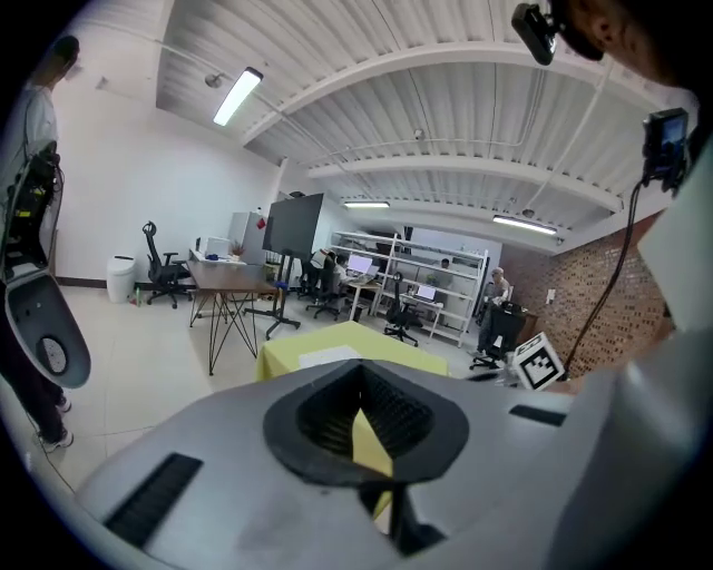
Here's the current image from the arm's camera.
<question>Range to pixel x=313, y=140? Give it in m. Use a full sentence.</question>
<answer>The estimated depth of pixel x=313, y=140 from the camera is 1.901 meters.</answer>
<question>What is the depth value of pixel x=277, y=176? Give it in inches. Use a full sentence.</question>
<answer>In camera coordinates, pixel x=277, y=176 has a depth of 113.0 inches.</answer>
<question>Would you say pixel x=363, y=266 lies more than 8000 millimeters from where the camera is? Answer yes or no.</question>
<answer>No.</answer>
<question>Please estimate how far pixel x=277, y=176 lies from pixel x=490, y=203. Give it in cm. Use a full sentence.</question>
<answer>In the real scene, pixel x=277, y=176 and pixel x=490, y=203 are separated by 419.2 centimeters, point to point.</answer>
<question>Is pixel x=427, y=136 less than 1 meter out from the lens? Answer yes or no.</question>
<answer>No.</answer>
